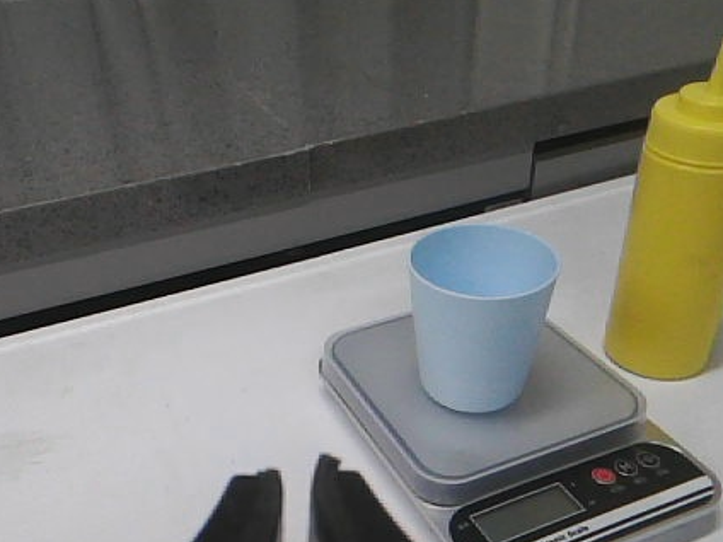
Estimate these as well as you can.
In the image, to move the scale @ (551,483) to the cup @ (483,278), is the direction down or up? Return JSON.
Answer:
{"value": "up"}
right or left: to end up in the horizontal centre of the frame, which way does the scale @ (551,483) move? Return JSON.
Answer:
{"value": "left"}
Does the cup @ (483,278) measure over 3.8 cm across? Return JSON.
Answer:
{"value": true}
